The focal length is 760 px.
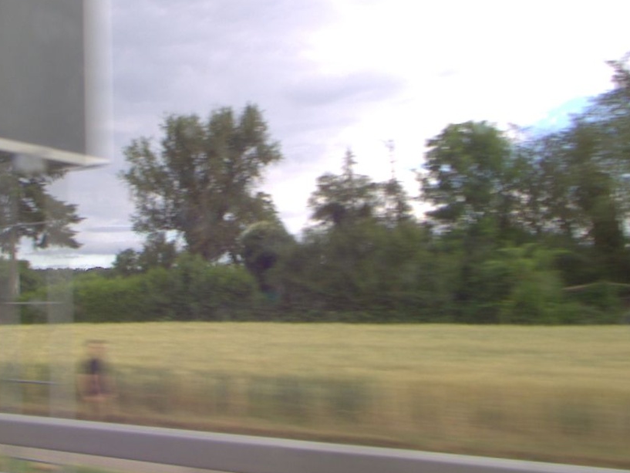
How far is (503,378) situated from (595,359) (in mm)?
4719

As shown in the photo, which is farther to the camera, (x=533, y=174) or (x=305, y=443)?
(x=533, y=174)

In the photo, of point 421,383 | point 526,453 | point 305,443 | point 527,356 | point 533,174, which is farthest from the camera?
point 533,174

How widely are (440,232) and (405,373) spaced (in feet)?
108

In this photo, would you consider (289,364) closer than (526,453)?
No

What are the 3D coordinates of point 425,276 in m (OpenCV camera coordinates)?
(5.06, 1.86, 36.51)

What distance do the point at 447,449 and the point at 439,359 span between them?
200 inches

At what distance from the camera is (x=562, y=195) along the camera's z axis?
41759 mm

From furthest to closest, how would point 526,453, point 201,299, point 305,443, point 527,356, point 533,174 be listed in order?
point 533,174, point 201,299, point 527,356, point 305,443, point 526,453

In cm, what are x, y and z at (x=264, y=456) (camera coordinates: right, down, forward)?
(-85, 351, 1234)

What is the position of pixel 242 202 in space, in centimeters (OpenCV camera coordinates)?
(-579, -255, 5967)

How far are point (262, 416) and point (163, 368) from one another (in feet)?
10.7

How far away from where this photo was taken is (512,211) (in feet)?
154

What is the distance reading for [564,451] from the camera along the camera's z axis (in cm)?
1161

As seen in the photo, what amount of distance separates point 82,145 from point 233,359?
30.5ft

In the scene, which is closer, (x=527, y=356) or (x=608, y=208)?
(x=527, y=356)

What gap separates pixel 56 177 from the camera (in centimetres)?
940

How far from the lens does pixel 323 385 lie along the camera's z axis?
1451 centimetres

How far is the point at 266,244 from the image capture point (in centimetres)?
4715

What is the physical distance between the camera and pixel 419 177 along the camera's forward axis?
4370cm

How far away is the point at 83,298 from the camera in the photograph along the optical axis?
43.2 m

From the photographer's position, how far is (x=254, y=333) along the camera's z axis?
2702 cm

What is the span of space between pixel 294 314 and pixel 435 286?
23.0 ft
